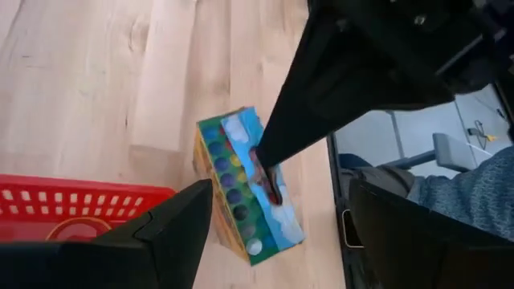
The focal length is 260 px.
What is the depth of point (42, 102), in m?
0.189
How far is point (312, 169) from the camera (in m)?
0.325
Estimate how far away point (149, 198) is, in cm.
16.1
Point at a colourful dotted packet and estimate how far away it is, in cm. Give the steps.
Position in the image: (258, 225)
Edge pixels: (217, 116), (269, 257)
Size in the image = sqrt((269 - 217)^2 + (257 - 116)^2) = 150 px
True size: about 6.8 cm
Distance from the camera = focal length * true size / size in the image = 260 * 6.8 / 150 = 11.8 cm
